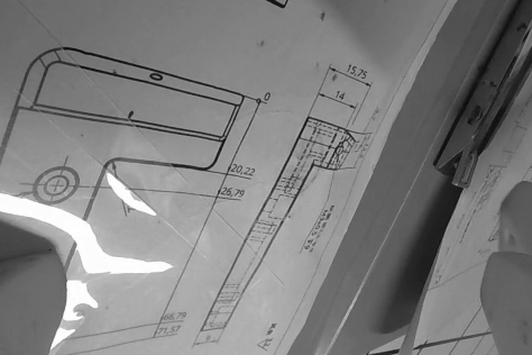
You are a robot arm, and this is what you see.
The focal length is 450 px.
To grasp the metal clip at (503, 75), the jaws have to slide right.
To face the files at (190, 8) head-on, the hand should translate 16 mm left and 52 mm up.
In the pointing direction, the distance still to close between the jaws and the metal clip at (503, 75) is 89 mm.
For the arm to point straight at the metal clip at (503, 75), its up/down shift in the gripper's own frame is 10 mm up.
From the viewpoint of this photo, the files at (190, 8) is 86 mm away.
